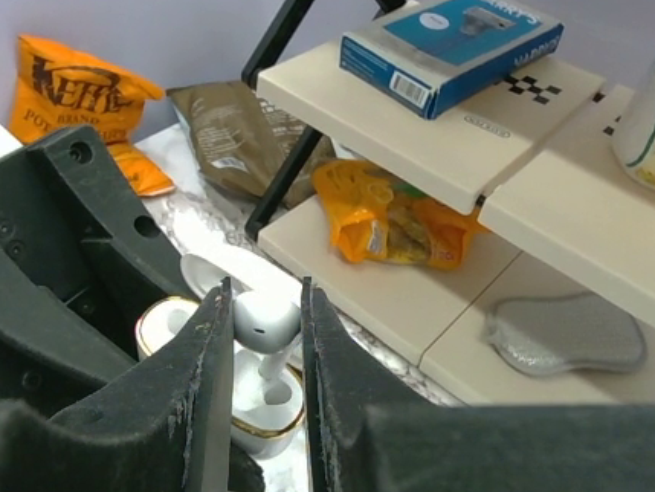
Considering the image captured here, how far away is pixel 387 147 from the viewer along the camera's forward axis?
47.9cm

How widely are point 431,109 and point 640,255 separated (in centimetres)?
19.4

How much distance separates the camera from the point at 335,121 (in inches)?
19.85

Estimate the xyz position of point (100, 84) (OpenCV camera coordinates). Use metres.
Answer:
(-0.268, -0.190, 0.685)

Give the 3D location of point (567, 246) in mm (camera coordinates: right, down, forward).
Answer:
(162, 0, 414)

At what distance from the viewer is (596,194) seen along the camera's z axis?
46.0 centimetres

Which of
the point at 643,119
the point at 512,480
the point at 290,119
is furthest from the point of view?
the point at 290,119

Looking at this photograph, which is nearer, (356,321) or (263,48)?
(263,48)

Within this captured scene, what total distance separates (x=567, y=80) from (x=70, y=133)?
51.3cm

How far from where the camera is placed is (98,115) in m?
0.712

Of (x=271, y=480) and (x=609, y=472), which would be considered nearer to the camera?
(x=609, y=472)

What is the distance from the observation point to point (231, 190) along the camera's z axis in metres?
0.727

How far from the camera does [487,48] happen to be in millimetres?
543

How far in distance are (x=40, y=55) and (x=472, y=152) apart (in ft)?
1.590

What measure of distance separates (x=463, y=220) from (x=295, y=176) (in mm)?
199

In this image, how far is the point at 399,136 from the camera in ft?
1.607

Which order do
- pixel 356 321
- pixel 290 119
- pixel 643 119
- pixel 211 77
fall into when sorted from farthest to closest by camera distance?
1. pixel 211 77
2. pixel 290 119
3. pixel 356 321
4. pixel 643 119

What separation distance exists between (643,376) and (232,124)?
1.841 ft

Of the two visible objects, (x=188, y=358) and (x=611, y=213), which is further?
(x=611, y=213)

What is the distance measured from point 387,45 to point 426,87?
2.70 inches

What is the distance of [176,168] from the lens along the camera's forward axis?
2.606ft

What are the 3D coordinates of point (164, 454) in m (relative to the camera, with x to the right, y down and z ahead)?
(-0.021, 0.027, 0.076)

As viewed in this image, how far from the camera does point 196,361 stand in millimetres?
99
